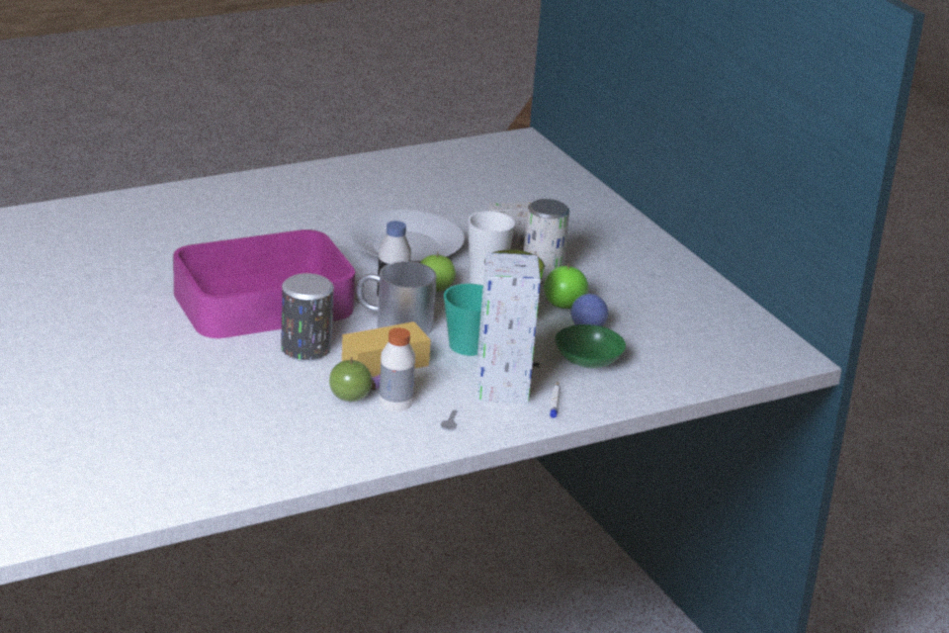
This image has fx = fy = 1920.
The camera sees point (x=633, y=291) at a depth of 305 cm.
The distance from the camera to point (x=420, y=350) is 278 cm.
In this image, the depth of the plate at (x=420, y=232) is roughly 317 cm.
